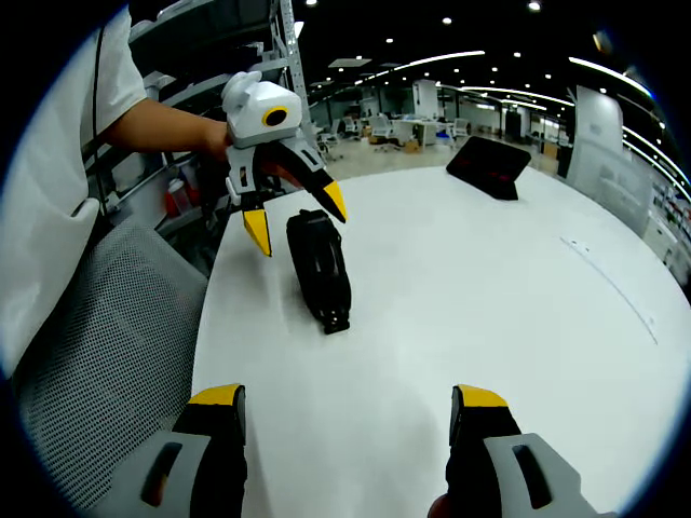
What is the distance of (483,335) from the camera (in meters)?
0.176

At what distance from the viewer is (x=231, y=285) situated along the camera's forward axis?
0.906ft

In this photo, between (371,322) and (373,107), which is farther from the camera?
(373,107)

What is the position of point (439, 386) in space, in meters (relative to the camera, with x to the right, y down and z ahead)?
(0.071, 0.087, 0.150)

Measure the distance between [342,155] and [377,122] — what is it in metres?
1.321

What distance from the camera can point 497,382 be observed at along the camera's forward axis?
0.140m

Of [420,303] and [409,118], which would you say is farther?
[409,118]

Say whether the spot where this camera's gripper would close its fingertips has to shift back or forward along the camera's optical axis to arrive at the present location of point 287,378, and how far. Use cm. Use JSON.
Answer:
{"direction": "forward", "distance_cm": 4.7}

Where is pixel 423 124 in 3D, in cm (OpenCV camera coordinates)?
(146.6, -288.9, 356.8)

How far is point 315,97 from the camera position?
4285 millimetres

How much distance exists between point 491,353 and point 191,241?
1596mm

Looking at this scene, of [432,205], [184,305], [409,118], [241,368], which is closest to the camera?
[241,368]

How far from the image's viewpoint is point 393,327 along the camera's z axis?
19.9cm

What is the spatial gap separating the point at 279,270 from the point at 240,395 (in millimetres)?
205

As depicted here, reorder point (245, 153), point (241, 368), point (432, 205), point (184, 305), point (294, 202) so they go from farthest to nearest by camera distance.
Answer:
1. point (294, 202)
2. point (432, 205)
3. point (184, 305)
4. point (245, 153)
5. point (241, 368)

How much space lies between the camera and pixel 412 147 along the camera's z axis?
12.098 feet

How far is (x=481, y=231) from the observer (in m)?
0.297

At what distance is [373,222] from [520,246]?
0.231 metres

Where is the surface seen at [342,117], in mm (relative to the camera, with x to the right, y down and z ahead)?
(-126, -3820, 4628)

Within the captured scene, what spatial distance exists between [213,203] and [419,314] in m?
1.145

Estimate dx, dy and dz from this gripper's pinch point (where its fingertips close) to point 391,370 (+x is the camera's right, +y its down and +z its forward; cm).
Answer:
(3.0, 1.5, 4.3)

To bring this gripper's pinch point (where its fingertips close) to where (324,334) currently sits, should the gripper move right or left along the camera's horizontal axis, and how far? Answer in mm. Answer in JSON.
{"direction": "left", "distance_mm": 26}

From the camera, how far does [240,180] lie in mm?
209

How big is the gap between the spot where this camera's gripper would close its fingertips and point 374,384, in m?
0.046

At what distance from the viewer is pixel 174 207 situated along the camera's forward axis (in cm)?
93.2

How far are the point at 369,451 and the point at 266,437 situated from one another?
3.06 inches

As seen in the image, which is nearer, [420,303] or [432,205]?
[420,303]
